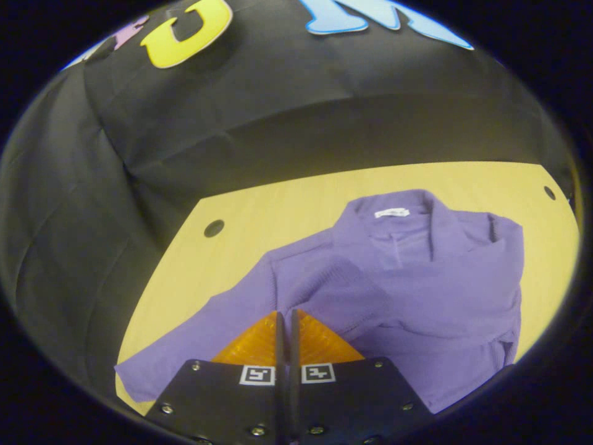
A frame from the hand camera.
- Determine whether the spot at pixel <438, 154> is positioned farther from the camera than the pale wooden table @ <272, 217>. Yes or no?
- Yes.
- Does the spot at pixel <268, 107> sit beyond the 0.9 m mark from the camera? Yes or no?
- No.
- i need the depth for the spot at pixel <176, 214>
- 74.4 cm.
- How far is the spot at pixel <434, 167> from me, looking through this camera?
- 32.6 cm.
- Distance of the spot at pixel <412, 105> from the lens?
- 31.9 cm.
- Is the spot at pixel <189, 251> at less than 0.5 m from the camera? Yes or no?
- Yes.
